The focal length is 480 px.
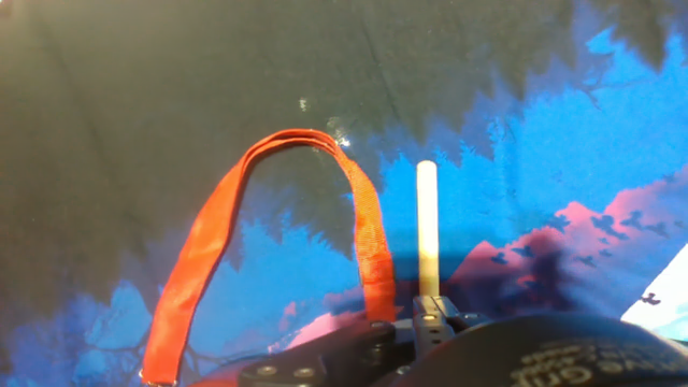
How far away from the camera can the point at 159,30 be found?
378mm

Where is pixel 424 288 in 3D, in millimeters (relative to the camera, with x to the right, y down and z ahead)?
(58, 73, 382)

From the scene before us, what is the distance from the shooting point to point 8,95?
0.381 m

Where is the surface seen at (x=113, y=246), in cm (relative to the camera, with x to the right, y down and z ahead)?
(-18.7, 4.0, 38.5)

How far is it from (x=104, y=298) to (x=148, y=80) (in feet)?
0.576

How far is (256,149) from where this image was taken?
0.370 meters

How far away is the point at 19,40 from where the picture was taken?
0.379 meters

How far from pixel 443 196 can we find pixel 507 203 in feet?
0.166

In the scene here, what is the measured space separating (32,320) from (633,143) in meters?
0.494

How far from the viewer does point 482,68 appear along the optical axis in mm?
378

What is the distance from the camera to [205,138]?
0.381m

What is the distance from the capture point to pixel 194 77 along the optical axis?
38.0cm

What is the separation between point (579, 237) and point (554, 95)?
113mm

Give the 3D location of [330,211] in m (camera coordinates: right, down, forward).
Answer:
(-0.016, 0.012, 0.384)

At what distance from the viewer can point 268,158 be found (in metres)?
0.383

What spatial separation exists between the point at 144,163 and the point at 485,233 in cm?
27.3

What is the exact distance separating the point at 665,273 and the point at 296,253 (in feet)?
0.958

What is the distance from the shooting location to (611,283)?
38.5cm
